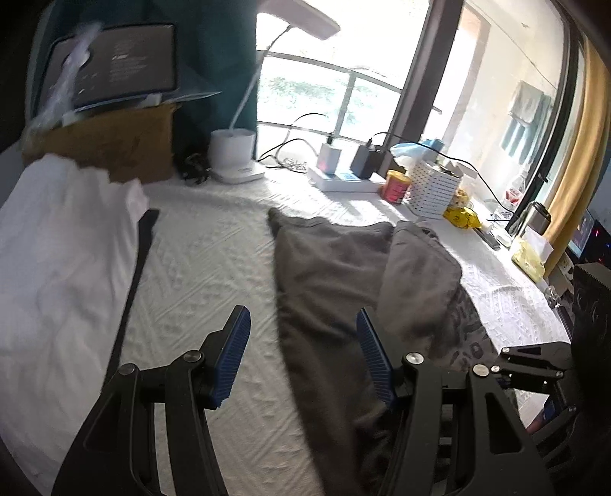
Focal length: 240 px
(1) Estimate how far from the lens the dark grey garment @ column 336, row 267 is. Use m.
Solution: From the lens, the dark grey garment @ column 336, row 267 is about 0.262 meters away.
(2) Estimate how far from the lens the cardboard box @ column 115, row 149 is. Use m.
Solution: From the lens, the cardboard box @ column 115, row 149 is about 0.228 meters away.
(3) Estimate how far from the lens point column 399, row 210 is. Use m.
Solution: From the lens, point column 399, row 210 is about 0.464 meters away.
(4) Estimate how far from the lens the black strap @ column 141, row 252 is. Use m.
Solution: From the lens, the black strap @ column 141, row 252 is about 0.208 meters away.
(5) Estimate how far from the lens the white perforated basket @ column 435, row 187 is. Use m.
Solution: From the lens, the white perforated basket @ column 435, row 187 is about 0.422 meters away.
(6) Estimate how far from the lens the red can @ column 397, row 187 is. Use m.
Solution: From the lens, the red can @ column 397, row 187 is about 0.455 meters away.
